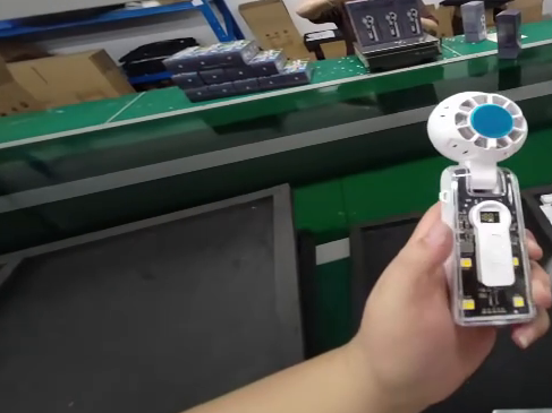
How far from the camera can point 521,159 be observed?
59.2 cm

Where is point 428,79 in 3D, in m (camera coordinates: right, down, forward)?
(0.538, -0.623, 1.198)

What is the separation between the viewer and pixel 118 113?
147.4 cm

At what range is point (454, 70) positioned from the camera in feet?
3.766

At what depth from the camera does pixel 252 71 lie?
3.868ft

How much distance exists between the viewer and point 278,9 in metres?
2.702

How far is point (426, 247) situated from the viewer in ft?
0.572

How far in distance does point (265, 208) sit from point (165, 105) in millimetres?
1094

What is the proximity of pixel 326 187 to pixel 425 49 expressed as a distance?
784 mm

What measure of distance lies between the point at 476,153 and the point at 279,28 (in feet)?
10.421

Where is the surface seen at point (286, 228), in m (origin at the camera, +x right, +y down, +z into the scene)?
(0.011, 0.028, 0.407)

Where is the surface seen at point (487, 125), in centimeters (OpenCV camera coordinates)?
(11.6, -5.6, 17.7)

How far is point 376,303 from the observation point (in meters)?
0.193

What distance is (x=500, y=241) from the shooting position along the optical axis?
18.2cm

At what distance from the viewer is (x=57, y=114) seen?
67.70 inches
